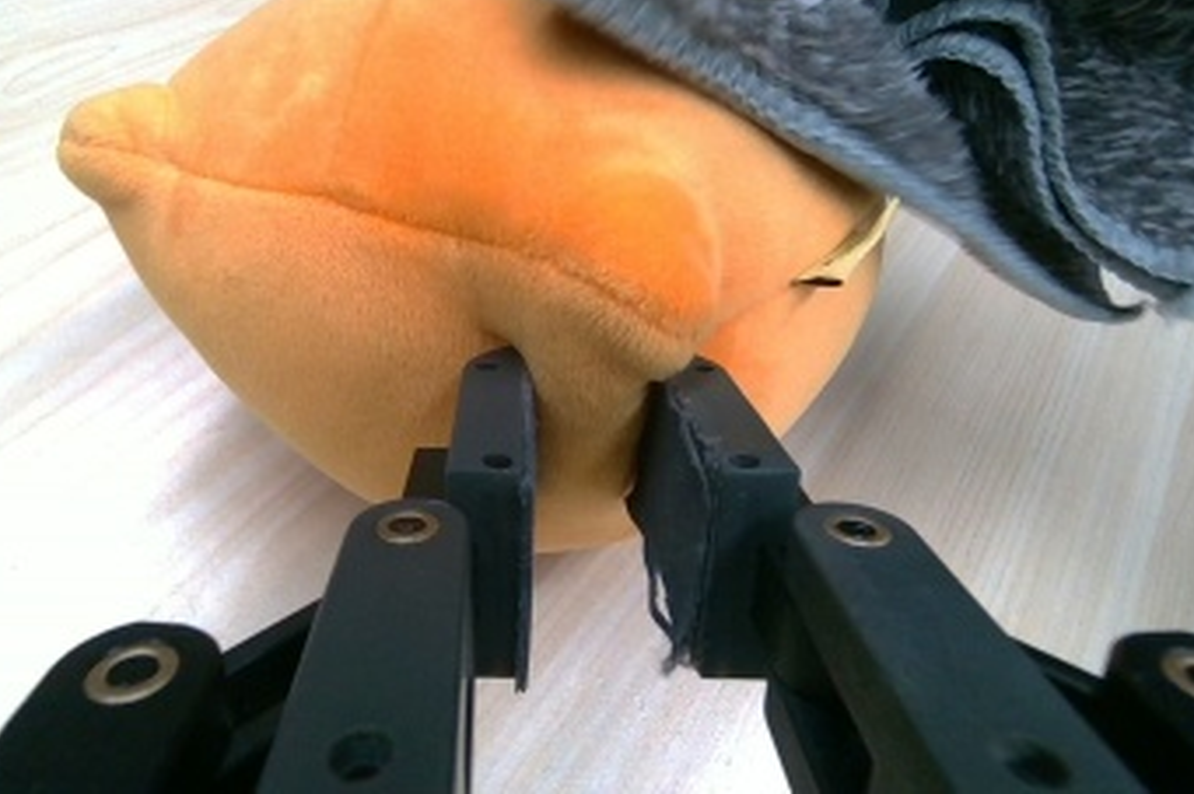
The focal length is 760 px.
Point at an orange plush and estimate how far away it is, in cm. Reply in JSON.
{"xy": [411, 187], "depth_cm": 9.5}
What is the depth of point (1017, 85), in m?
0.12
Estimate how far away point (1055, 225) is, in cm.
13.3
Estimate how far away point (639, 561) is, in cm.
17.2
